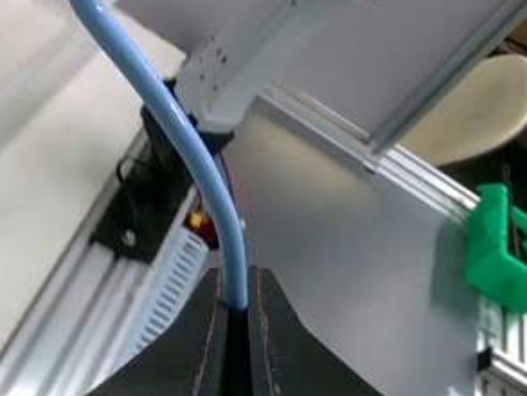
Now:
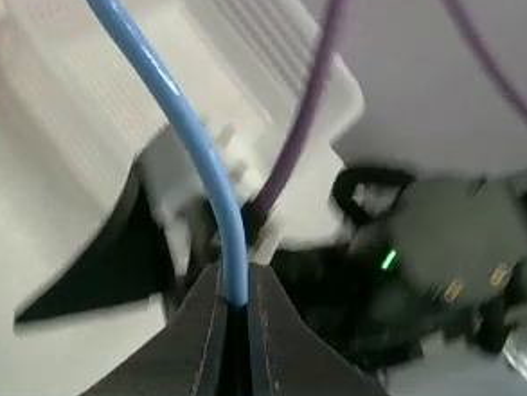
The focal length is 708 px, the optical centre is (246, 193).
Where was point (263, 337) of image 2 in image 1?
on the gripper
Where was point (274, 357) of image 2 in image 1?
on the gripper
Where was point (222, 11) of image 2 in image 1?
out of view
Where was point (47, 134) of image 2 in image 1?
out of view
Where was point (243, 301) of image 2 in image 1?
on the gripper
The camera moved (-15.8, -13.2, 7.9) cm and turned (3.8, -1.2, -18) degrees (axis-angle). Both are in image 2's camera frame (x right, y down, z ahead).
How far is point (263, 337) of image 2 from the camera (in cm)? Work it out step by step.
In image 1: it moves with the camera, so can't triangulate
Estimated depth ≈ 10.0 cm
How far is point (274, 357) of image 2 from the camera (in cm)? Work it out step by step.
In image 1: it moves with the camera, so can't triangulate
Estimated depth ≈ 9.2 cm
